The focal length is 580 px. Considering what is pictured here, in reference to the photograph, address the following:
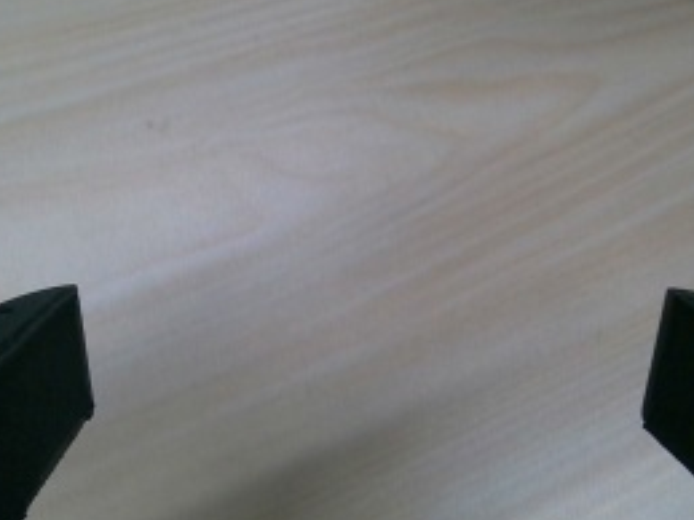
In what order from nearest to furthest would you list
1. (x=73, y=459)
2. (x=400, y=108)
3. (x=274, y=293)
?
(x=73, y=459)
(x=274, y=293)
(x=400, y=108)

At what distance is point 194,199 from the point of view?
166 millimetres

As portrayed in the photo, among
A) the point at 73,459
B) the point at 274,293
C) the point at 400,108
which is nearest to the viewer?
the point at 73,459

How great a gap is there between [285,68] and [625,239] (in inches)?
4.66

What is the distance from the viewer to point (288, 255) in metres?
0.164

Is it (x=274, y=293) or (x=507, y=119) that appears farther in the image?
(x=507, y=119)

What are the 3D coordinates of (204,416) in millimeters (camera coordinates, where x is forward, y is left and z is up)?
(145, 36, -40)

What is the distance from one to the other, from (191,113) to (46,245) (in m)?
0.058

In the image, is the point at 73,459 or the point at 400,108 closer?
the point at 73,459

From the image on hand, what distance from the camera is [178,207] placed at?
0.165m

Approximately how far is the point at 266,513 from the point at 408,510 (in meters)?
0.035

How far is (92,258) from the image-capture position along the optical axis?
15.6 centimetres

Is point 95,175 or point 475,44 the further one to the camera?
point 475,44

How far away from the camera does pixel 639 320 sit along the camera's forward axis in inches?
6.76

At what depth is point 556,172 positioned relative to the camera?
0.615ft

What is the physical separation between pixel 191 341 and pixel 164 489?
1.46 inches

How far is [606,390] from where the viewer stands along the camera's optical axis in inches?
6.40

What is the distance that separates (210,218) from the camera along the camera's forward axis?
165mm

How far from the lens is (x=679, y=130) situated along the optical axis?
0.658 feet

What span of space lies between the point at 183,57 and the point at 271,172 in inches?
1.97

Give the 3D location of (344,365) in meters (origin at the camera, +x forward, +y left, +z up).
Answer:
(0.155, 0.001, -0.028)

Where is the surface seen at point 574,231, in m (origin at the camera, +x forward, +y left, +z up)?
(0.180, -0.069, 0.008)

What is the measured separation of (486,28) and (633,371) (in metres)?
0.123
